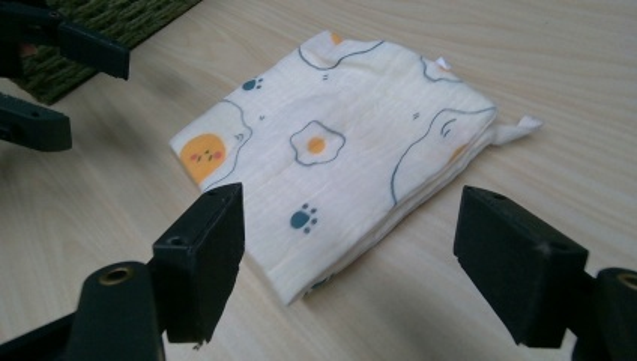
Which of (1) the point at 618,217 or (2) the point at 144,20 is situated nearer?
(1) the point at 618,217

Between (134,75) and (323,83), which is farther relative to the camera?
(134,75)

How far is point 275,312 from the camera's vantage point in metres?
0.162

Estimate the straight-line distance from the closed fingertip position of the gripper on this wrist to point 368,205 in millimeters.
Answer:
52

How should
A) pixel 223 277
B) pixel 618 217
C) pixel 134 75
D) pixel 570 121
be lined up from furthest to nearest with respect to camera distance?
1. pixel 134 75
2. pixel 570 121
3. pixel 618 217
4. pixel 223 277

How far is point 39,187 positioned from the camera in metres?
0.247

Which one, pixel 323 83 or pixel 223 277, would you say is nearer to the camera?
pixel 223 277

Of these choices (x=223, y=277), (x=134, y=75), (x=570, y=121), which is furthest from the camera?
(x=134, y=75)

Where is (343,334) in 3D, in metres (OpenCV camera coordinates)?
(0.012, 0.071, 0.150)

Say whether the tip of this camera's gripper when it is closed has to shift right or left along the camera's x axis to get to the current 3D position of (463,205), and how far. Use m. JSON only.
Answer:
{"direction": "right", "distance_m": 0.033}

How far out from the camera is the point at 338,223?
160mm

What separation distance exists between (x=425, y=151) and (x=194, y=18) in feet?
0.912

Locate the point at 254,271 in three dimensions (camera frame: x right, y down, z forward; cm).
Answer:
(-3.4, 4.9, 17.5)

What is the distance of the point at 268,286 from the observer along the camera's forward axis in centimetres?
16.9

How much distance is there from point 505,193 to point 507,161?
2.0cm

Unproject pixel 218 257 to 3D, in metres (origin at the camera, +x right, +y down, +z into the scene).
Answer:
(-0.023, 0.018, 0.076)

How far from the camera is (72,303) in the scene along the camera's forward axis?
0.622ft

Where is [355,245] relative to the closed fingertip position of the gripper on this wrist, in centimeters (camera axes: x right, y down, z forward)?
(0.9, 2.5, 4.3)

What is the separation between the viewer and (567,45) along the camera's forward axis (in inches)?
8.17

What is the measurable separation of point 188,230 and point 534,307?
75 millimetres

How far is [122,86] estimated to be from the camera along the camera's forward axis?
0.292 metres

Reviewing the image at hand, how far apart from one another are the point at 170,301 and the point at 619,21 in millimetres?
292

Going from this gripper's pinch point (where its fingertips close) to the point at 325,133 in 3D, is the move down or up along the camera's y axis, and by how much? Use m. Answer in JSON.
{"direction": "up", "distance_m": 0.034}

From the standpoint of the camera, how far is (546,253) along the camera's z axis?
2.54 inches

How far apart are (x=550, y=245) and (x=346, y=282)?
4.28 inches

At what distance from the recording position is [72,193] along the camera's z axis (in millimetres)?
236

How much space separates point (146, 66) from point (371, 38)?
0.205 meters
